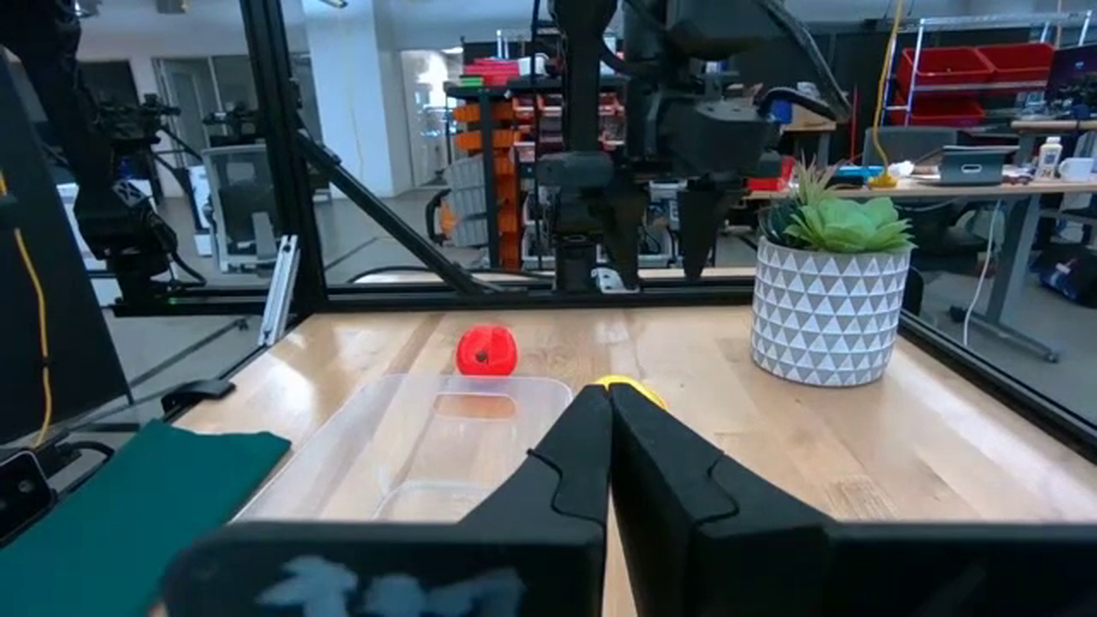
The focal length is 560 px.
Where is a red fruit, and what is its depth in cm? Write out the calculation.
Pixel: (485, 348)
Edges: (456, 350), (516, 350)
Size in pixels = 516 - 456 = 60 px
Actual size: about 5.7 cm
Depth = focal length * actual size / size in pixels = 560 * 5.7 / 60 = 53.2 cm
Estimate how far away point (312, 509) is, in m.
0.370
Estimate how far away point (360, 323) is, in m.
0.719
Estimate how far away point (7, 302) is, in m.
2.045
